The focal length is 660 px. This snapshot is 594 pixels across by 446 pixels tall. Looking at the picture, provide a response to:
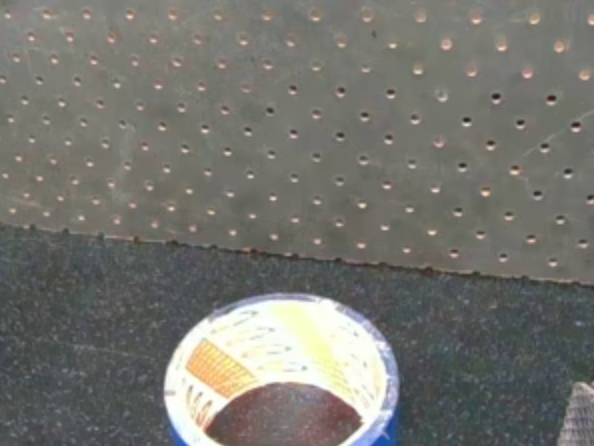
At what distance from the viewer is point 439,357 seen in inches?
12.91

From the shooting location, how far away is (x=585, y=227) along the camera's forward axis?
353mm

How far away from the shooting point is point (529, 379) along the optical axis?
0.314 metres

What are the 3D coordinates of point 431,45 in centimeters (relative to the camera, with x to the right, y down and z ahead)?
(6.6, -8.9, 32.5)

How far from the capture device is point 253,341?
0.290 meters

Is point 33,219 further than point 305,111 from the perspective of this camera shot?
Yes

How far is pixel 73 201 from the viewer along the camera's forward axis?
418mm

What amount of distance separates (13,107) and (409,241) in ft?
0.834

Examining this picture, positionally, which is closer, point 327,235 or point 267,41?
point 267,41

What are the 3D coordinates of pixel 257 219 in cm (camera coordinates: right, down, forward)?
(-2.5, -0.3, 39.3)

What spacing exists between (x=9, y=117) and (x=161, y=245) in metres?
0.125

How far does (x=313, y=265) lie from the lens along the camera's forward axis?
1.291ft

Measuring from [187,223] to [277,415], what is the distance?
0.494 feet

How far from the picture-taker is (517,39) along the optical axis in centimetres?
31.6

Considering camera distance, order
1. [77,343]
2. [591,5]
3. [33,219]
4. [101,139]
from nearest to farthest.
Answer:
[591,5] → [77,343] → [101,139] → [33,219]

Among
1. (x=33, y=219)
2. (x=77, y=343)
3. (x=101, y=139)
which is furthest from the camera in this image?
(x=33, y=219)

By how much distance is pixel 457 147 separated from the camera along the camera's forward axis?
13.66 inches

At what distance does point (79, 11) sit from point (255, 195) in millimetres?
144

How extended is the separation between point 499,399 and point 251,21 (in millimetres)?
221

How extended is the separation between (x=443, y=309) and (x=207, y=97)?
0.174 metres

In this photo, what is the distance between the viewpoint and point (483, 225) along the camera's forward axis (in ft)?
1.196

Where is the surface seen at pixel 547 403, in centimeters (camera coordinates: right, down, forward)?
(11.2, 8.0, 30.3)

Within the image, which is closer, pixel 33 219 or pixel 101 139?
pixel 101 139
